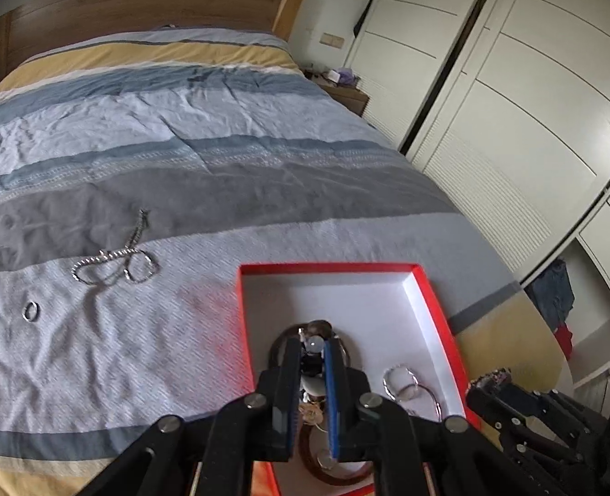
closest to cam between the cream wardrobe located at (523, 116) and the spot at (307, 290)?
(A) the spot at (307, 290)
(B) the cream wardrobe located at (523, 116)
(A)

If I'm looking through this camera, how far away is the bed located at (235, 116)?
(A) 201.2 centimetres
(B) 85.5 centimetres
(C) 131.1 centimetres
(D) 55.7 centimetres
(D)

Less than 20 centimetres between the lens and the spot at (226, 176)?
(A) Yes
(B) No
(B)

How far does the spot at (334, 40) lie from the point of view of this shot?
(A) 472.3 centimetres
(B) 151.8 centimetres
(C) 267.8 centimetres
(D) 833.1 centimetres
(B)

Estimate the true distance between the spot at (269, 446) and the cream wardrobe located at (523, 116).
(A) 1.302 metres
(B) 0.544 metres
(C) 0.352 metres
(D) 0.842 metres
(A)

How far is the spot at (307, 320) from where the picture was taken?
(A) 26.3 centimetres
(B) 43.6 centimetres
(A)

